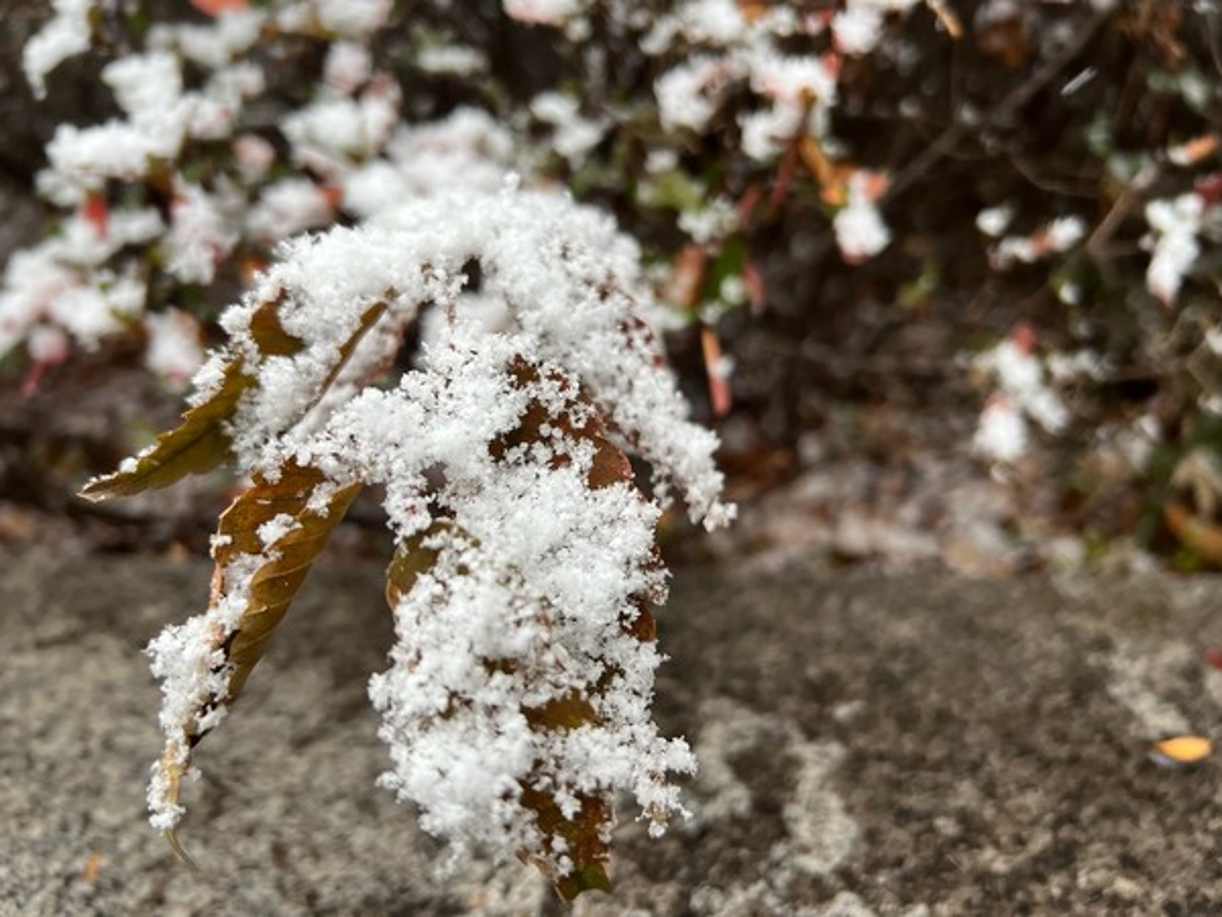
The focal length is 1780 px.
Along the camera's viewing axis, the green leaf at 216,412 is 23 centimetres out.
